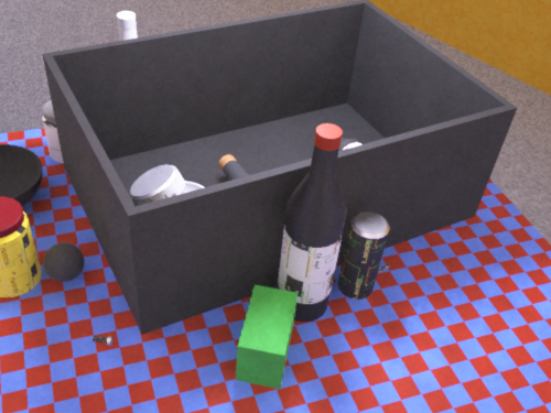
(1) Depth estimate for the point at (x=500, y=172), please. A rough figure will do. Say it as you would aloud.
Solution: two hundred seventy centimetres
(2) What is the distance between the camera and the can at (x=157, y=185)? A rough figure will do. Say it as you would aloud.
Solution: ninety-seven centimetres
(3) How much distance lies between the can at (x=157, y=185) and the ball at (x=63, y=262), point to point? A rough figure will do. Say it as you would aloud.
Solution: eighteen centimetres
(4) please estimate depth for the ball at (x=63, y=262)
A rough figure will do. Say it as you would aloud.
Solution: eighty-eight centimetres
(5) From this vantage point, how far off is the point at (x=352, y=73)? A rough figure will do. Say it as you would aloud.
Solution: one hundred twenty-nine centimetres
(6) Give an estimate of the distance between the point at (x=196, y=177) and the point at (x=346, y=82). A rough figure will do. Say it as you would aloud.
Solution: thirty-nine centimetres
